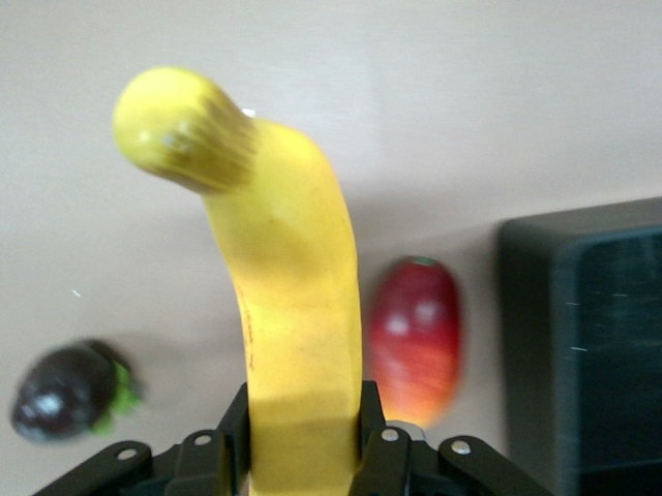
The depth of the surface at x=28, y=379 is ten inches.
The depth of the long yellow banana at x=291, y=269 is four inches.
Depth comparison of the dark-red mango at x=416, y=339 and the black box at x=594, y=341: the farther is the black box.
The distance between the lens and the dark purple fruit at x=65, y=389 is ten inches.
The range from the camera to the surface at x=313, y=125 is ten inches.
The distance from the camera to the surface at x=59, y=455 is twelve inches.
